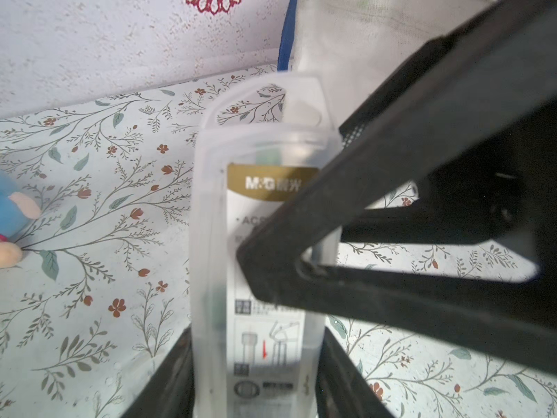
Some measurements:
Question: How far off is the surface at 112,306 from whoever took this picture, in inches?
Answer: 8.9 inches

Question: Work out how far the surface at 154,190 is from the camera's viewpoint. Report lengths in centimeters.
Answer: 29.8 centimeters

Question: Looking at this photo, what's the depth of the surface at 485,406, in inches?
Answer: 9.9 inches

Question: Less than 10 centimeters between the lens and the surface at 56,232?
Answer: no

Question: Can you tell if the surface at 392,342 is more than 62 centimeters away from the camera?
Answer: no

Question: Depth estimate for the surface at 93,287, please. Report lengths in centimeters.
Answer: 23.1 centimeters

